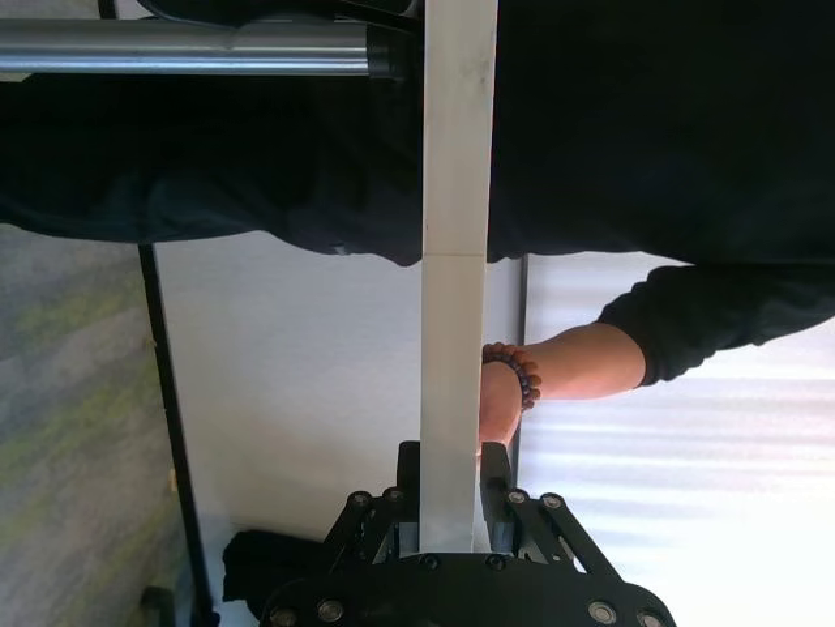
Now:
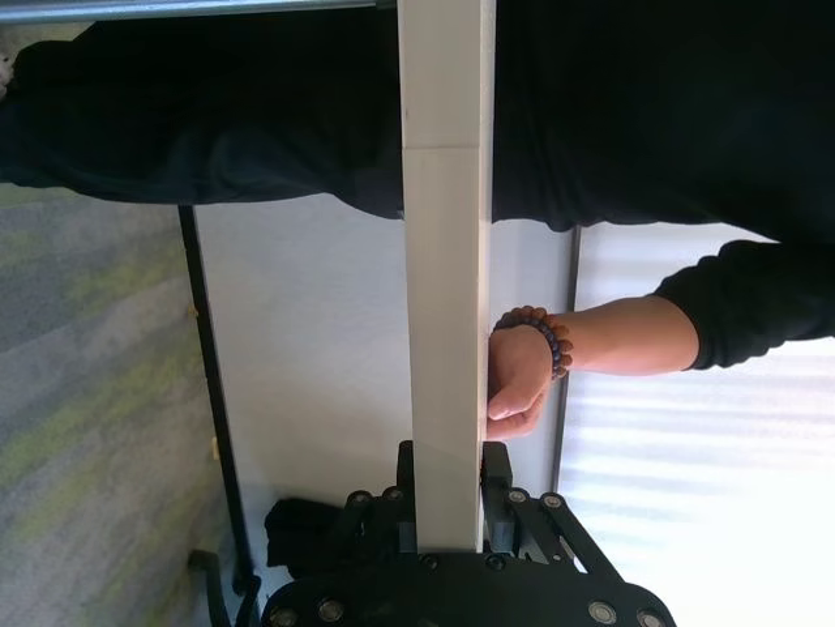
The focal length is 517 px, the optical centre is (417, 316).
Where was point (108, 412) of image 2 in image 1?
[58, 444]
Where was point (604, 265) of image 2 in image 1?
[550, 294]
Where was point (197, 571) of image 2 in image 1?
[151, 609]
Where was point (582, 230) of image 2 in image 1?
[528, 260]
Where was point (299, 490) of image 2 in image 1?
[259, 522]
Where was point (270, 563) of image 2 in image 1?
[227, 597]
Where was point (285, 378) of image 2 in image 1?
[243, 408]
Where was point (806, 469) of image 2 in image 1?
[751, 488]
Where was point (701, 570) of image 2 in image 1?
[657, 592]
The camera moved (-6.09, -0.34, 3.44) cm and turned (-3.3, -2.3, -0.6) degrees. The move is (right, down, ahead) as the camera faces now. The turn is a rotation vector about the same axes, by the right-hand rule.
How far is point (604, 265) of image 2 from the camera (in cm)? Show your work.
Match in image 1: (550, 294)
Lens distortion: small
Corrected for the turn = (550, 294) rotated by (3.3, 2.3, 0.6) degrees = (573, 265)
Disparity in x = 573 - 604 = -31 px
Pixels from centre = 573 - 417 = 156 px
Depth = (focal length * move right - pixels from centre * move ahead) / disparity = (517 * (-6.09) - 156 * 3.44) / (-31) = (-3148.53 - 536.64) / (-31) = -3685.17 / (-31) = 118.9 cm
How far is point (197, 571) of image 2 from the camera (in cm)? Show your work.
Match in image 1: (151, 609)
Lens distortion: small
Corrected for the turn = (151, 609) rotated by (3.3, 2.3, 0.6) degrees = (181, 563)
Disparity in x = 181 - 197 = -16 px
Pixels from centre = 181 - 417 = -236 px
Depth = (focal length * move right - pixels from centre * move ahead) / disparity = (517 * (-6.09) - (-236) * 3.44) / (-16) = (-3148.53 - (-811.84)) / (-16) = -2336.69 / (-16) = 146.0 cm
